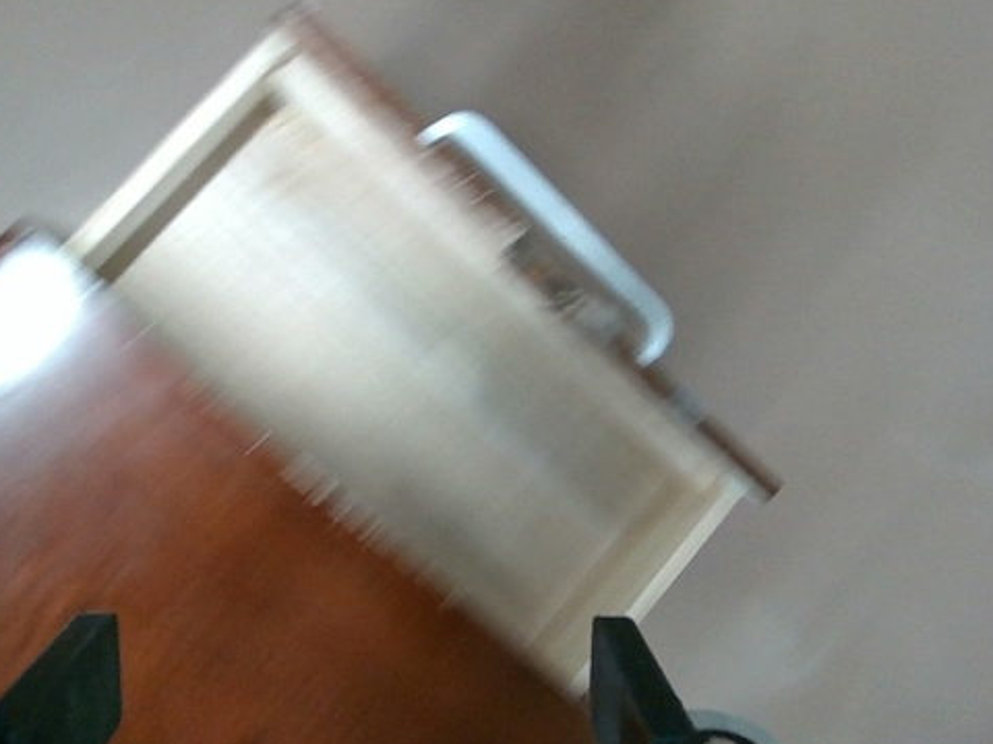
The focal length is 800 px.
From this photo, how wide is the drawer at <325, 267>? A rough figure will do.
14 cm
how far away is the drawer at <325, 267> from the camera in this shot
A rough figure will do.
41 cm
